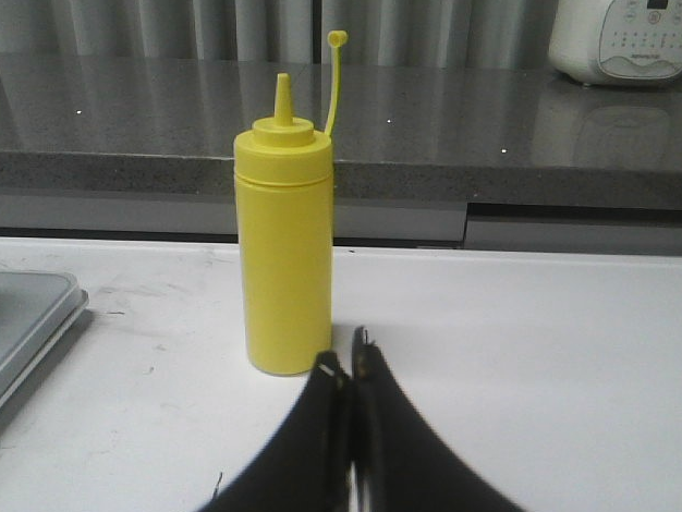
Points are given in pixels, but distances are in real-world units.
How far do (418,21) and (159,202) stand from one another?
72.8 cm

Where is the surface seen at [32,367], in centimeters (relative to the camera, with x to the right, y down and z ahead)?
(-20.3, 7.3, 35.7)

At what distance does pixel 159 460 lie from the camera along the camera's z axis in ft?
1.036

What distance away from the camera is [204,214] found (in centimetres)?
54.9

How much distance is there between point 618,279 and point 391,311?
22.7 centimetres

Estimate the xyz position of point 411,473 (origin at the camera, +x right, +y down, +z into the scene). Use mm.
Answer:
(9, 28, 70)

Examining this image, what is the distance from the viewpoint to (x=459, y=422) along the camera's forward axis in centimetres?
34.6

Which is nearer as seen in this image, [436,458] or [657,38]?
[436,458]

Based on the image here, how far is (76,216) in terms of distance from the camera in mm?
556

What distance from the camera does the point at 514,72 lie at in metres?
1.016

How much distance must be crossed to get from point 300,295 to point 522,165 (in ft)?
0.916

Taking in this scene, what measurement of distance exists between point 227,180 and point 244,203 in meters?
0.213

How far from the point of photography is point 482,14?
104.5 centimetres

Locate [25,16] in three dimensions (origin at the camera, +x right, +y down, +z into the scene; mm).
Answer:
(-619, -469, 1049)

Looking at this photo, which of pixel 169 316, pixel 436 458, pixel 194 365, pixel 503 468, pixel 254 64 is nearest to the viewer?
pixel 436 458

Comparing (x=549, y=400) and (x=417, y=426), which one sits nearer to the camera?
(x=417, y=426)

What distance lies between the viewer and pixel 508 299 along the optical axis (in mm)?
478

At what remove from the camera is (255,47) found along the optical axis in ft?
3.487

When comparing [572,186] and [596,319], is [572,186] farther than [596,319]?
Yes

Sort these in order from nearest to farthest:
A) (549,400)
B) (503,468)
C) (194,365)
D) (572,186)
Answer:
1. (503,468)
2. (549,400)
3. (194,365)
4. (572,186)

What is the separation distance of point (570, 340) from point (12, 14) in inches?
45.34

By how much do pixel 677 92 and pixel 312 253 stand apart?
0.811 metres

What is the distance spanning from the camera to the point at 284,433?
0.081 meters
